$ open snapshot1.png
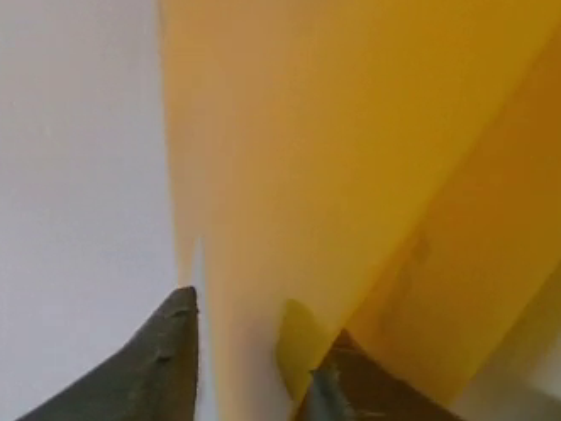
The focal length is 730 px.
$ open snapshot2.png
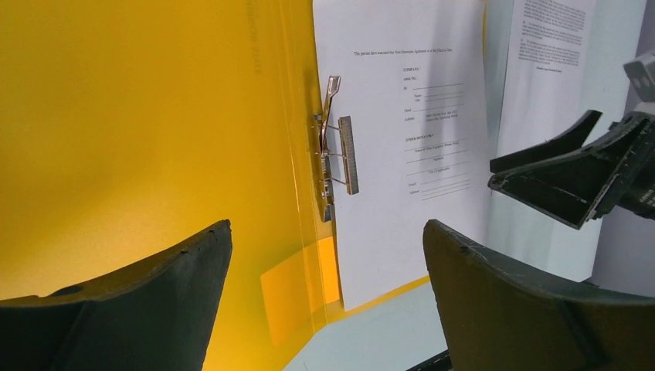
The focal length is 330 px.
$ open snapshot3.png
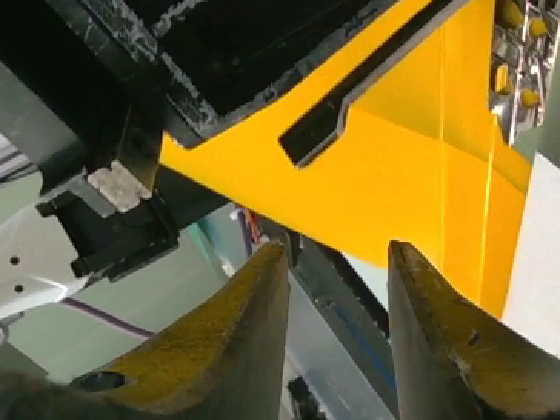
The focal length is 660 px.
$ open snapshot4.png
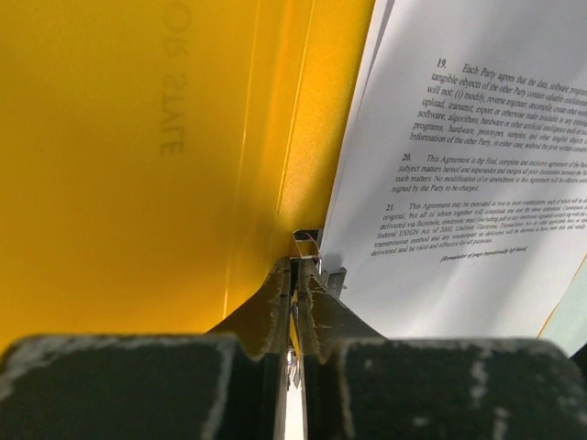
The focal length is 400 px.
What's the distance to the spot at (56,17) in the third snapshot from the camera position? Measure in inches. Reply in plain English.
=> Roughly 4.6 inches.
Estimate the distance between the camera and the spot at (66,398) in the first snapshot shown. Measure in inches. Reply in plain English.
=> I'd estimate 3.5 inches.
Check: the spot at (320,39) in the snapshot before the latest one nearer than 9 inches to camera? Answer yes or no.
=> yes
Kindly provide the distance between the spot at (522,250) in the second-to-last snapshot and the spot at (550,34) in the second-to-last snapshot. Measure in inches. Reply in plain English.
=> The distance is about 3.4 inches.
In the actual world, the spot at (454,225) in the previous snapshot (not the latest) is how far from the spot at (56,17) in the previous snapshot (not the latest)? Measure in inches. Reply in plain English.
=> I get 5.9 inches.
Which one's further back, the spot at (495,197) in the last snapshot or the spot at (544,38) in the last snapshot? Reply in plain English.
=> The spot at (495,197) in the last snapshot, by depth.
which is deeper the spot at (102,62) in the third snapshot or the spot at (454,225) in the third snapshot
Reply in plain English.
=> The spot at (454,225) in the third snapshot is more distant.
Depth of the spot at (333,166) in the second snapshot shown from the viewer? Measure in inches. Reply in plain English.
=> The camera is 12.0 inches from the spot at (333,166) in the second snapshot shown.
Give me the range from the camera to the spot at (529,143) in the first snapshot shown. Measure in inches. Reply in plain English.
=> 4.2 inches from the camera.
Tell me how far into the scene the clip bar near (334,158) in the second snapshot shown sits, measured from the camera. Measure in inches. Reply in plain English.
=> It's 11.9 inches away.
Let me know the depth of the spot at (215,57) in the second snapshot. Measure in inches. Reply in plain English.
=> Its depth is about 8.9 inches.
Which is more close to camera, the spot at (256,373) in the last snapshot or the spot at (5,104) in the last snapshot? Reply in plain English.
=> The spot at (256,373) in the last snapshot is nearer the lens.
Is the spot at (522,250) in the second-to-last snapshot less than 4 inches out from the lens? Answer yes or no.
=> no
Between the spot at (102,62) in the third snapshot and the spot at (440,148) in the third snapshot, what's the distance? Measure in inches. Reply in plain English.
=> I'd say 4.7 inches.
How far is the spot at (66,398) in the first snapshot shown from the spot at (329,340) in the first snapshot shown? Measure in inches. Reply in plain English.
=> About 1.6 inches apart.
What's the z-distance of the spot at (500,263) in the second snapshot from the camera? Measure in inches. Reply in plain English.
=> Its depth is about 3.7 inches.
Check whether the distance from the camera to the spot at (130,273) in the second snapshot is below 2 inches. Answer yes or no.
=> no
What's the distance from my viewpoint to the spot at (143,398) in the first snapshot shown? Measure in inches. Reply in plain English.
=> Looks like 3.5 inches.
